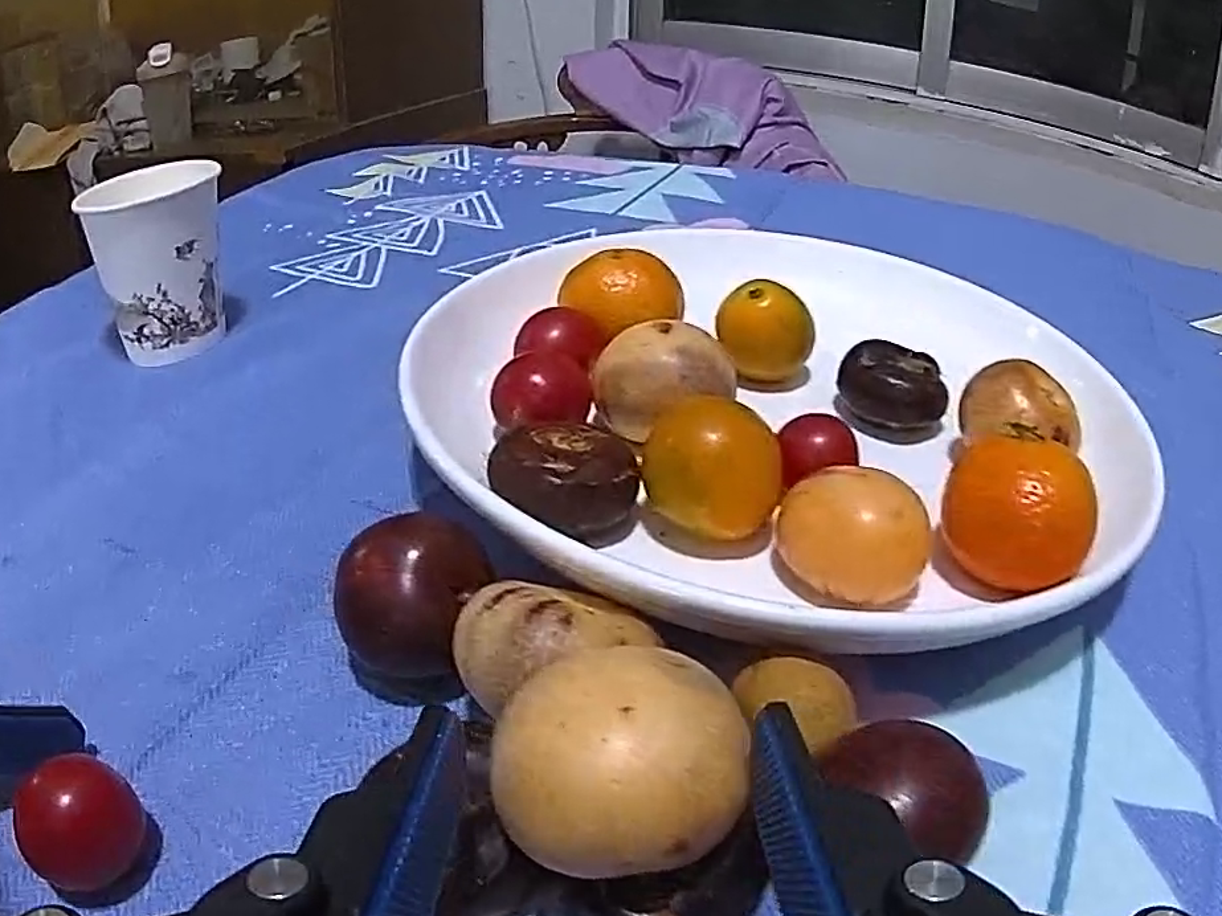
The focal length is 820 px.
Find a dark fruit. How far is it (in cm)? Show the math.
Position in the image: (403, 580)
Edge pixels: (371, 672), (438, 516)
Apparent size = sqrt((438 - 371)**2 + (672 - 516)**2) = 170 px
Real size ~ 4.0 cm
Depth = focal length * real size / apparent size = 820 * 4.0 / 170 = 19.3 cm
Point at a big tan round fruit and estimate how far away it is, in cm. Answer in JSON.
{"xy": [622, 753], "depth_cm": 12.1}
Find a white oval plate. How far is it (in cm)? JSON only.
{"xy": [858, 294], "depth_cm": 34.2}
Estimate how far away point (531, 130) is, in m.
1.10
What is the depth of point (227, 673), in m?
0.19
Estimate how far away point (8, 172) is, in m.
1.17
